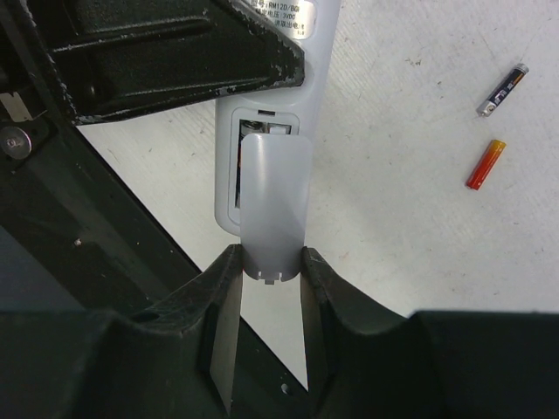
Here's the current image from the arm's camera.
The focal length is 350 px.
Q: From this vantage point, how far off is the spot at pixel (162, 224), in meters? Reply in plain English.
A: 0.335 metres, roughly.
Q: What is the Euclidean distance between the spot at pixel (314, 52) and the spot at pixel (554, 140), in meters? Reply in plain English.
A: Close to 0.263 metres.
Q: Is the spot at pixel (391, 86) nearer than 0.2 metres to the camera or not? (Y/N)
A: N
